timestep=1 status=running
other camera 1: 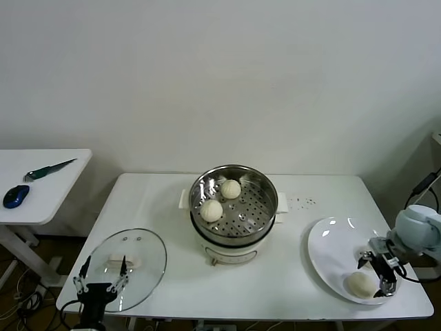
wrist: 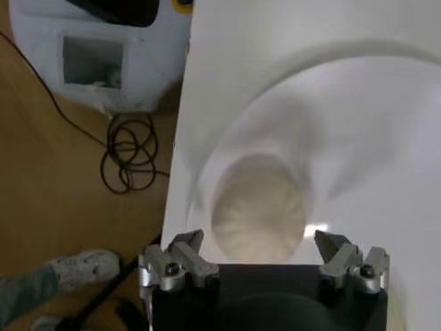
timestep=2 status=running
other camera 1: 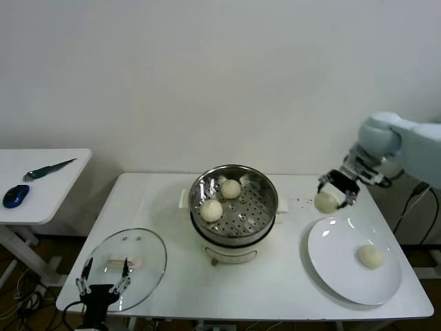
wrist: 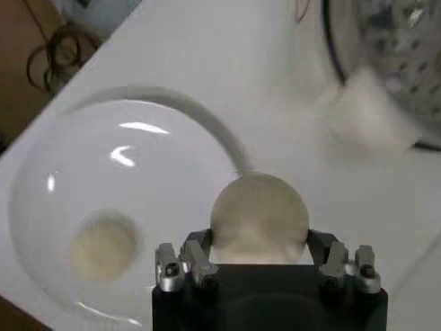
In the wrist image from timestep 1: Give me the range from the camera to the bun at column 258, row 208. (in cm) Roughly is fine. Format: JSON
{"estimate_cm": 23}
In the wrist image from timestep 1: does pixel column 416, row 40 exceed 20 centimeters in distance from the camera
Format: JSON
{"estimate": true}
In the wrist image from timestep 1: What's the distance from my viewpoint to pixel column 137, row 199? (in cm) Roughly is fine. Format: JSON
{"estimate_cm": 111}
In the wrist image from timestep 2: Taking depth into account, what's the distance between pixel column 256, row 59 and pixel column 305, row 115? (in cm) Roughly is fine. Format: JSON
{"estimate_cm": 11}
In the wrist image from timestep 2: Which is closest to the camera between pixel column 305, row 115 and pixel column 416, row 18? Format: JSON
{"estimate": "pixel column 416, row 18"}
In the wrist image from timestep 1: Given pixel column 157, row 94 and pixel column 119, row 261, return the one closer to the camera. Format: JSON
{"estimate": "pixel column 157, row 94"}
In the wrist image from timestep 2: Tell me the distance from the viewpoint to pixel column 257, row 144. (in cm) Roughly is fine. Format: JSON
{"estimate_cm": 45}
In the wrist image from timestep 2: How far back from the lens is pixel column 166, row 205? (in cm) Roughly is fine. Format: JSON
{"estimate_cm": 45}
